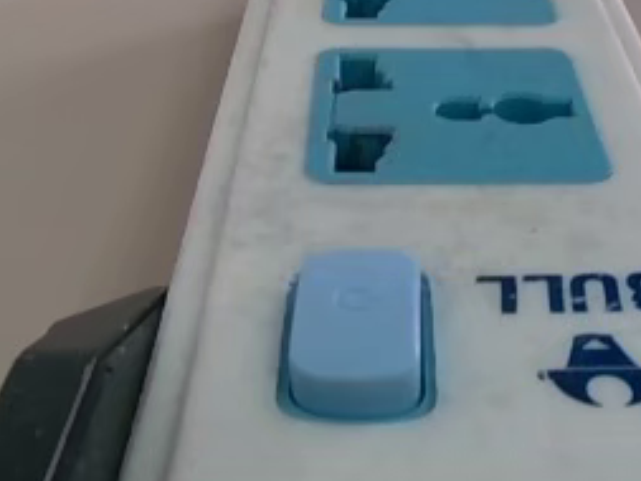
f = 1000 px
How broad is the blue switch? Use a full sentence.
The blue switch measures 0.011 m across.
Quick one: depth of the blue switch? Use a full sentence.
The distance between the camera and the blue switch comes out to 0.078 m.
